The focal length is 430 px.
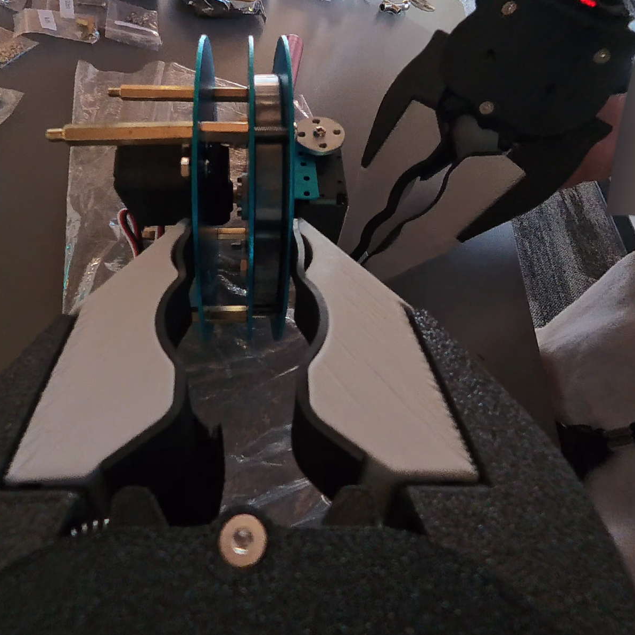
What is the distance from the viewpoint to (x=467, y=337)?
0.884 feet

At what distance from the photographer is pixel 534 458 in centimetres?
7.5

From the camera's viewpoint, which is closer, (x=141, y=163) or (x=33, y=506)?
(x=33, y=506)

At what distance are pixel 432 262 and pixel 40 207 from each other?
23.7cm

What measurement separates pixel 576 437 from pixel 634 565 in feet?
0.181

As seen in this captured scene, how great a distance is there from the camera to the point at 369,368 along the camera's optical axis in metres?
0.085

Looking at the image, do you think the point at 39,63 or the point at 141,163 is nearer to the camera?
the point at 141,163

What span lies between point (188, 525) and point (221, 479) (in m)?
0.020

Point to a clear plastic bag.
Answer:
(114,106)

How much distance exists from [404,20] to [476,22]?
358 millimetres

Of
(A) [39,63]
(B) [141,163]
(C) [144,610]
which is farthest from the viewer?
(A) [39,63]

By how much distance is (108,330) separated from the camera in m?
0.083

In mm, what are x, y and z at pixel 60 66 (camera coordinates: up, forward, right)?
(175, 252, -178)

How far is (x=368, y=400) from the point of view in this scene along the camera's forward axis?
7.9 cm

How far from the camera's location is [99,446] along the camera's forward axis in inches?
2.54

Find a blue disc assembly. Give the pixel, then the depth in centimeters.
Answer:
(256, 139), 12.0 centimeters

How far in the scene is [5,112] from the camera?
0.712 ft

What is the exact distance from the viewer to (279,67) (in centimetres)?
13.8

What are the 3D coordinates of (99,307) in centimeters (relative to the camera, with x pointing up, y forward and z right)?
(0.2, 8.8, -4.8)
